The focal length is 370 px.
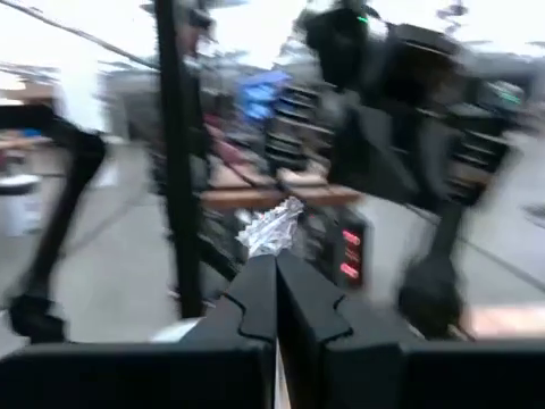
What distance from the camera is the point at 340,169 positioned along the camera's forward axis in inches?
10.37

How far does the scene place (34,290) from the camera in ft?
1.67

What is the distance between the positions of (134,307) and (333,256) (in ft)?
4.19

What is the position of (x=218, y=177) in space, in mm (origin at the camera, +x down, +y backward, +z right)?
(-156, -2128, -318)

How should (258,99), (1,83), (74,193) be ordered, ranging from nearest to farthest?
(74,193), (258,99), (1,83)

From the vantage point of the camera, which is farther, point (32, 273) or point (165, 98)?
point (32, 273)

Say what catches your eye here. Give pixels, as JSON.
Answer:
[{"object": "wrapper", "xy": [270, 227]}]

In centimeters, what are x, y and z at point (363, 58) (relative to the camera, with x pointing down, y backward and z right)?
(-11.8, -30.2, 7.3)

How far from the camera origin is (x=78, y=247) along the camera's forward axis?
10.612ft

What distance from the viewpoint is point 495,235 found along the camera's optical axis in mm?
3294

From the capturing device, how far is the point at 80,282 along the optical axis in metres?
2.58

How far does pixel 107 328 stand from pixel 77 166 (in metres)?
1.84

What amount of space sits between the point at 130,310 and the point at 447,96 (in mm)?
2300

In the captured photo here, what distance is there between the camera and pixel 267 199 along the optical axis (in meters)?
1.71

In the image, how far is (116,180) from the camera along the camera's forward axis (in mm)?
5251

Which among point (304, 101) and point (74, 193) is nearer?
point (304, 101)

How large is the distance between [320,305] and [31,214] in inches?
166.87

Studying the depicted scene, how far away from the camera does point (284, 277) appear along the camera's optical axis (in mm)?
85
